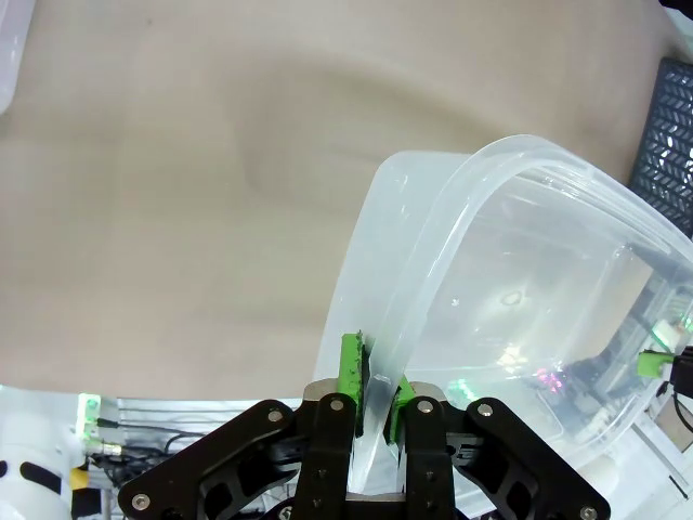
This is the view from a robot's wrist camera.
pixel (204, 126) → pixel (469, 456) length (inches): 9.7
pixel (204, 126) depth (inches): 9.7
direct distance pixel (431, 61)–pixel (576, 107) (inches): 7.6
pixel (431, 61) or pixel (576, 107) farther away: pixel (576, 107)
further back: pixel (195, 287) or pixel (275, 475): pixel (195, 287)
